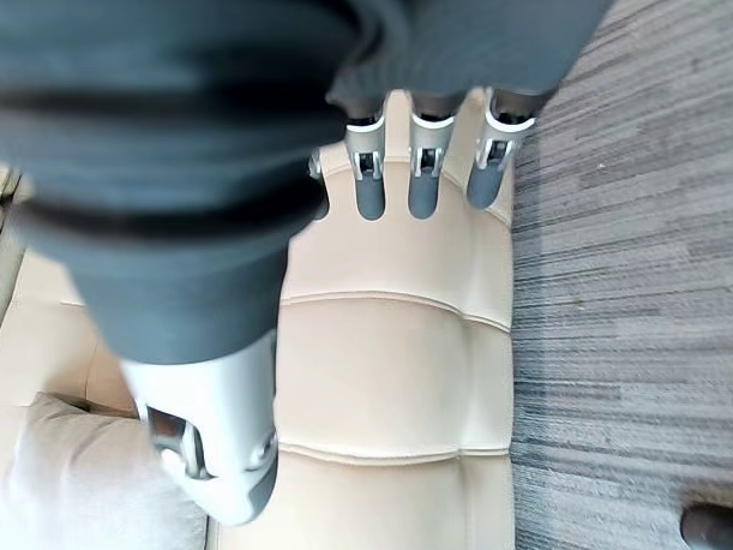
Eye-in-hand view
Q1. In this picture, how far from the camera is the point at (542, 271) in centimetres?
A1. I'd say 66.3cm.

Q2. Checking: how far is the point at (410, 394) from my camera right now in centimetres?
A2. It's 41.4cm away.

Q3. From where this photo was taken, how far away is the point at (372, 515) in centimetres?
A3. Looks like 36.0cm.

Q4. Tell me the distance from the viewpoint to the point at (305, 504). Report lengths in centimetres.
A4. Looks like 36.6cm.

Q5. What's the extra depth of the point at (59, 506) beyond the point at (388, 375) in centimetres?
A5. 10.9cm.

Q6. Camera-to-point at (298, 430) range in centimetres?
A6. Estimated at 39.0cm.

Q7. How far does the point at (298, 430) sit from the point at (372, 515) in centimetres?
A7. Approximately 10.8cm.

